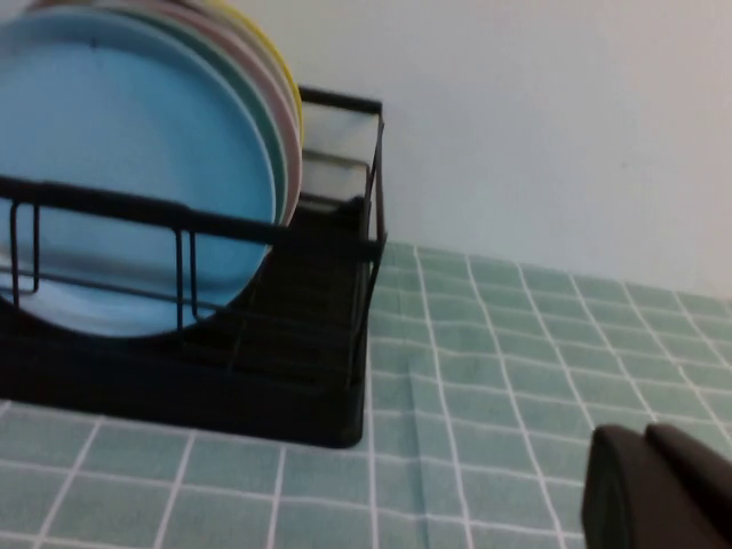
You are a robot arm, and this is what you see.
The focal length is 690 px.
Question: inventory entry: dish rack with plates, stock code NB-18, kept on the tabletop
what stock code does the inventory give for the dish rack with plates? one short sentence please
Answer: the stock code is NB-18.

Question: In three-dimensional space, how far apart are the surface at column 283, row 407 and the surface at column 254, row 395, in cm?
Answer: around 1.6 centimetres

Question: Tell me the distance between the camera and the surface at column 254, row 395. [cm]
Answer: around 36.1 centimetres

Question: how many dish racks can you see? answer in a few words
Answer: just one

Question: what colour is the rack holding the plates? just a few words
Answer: black

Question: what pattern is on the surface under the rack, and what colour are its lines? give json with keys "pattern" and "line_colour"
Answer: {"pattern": "grid", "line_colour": "white"}

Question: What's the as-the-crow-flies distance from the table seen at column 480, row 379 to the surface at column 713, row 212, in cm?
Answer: around 25.9 centimetres

